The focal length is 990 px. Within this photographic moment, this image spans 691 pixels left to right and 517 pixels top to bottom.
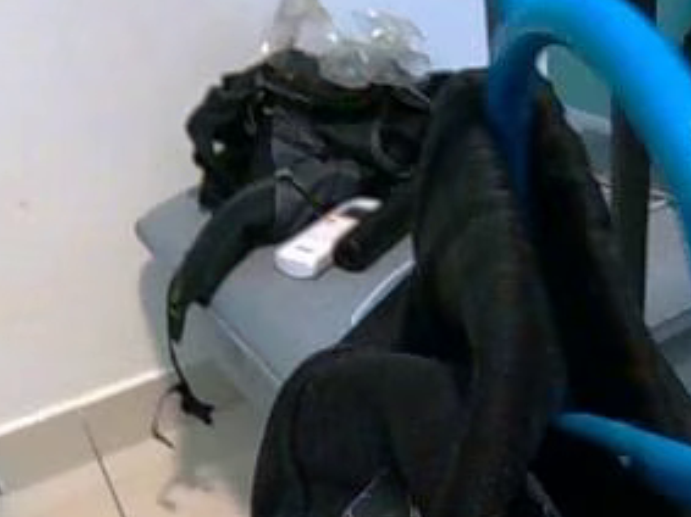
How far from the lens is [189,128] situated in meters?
1.109

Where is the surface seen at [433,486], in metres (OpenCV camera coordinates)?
(0.007, 0.019, 0.082)

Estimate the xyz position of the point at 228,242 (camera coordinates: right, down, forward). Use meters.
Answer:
(-0.114, -0.014, 0.959)

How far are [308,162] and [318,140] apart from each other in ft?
0.089

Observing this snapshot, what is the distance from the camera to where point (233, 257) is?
0.964 metres

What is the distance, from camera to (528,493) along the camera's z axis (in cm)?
8.6

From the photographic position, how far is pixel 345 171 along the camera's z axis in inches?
39.46

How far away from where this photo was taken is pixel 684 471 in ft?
0.266

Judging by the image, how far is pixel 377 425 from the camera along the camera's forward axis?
0.102 m

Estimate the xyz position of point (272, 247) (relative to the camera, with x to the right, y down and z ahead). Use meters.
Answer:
(-0.073, -0.009, 0.984)

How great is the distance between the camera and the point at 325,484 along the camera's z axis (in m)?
0.114

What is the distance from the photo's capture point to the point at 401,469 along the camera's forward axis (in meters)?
0.090

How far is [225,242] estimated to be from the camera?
37.76 inches

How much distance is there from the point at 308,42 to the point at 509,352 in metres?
0.994
